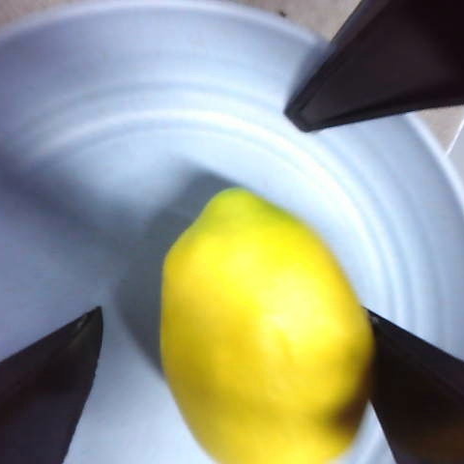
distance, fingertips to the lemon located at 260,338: 3 centimetres
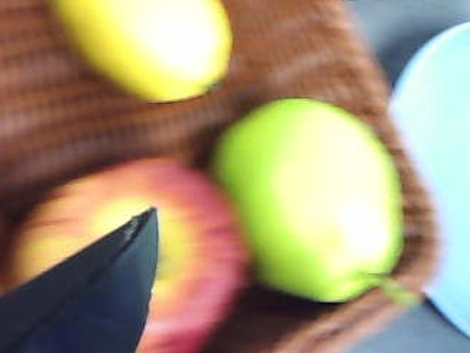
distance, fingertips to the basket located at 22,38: 21 centimetres
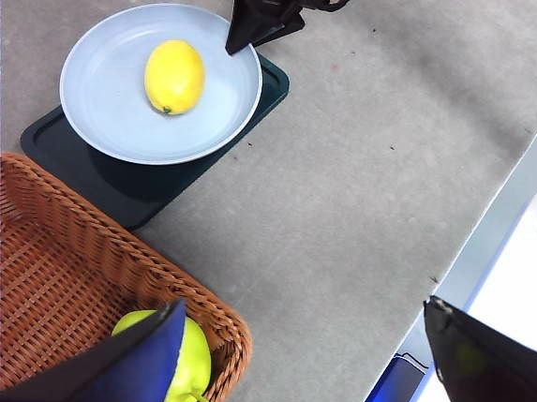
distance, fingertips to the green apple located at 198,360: 21 centimetres
